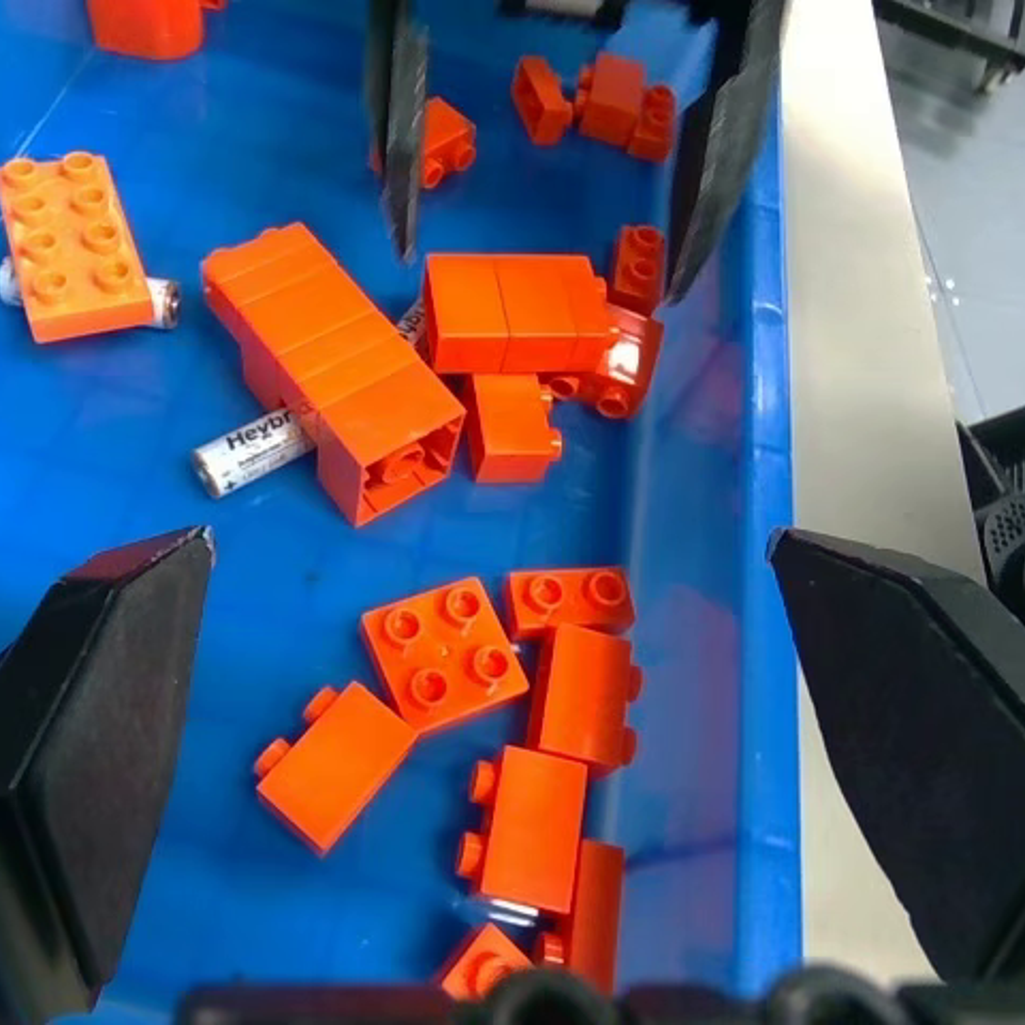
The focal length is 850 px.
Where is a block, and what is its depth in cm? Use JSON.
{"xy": [440, 652], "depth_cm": 18.4}
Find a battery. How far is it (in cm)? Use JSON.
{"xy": [165, 297], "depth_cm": 21.7}
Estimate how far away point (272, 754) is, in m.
0.167
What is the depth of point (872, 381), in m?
0.268
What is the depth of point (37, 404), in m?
0.210
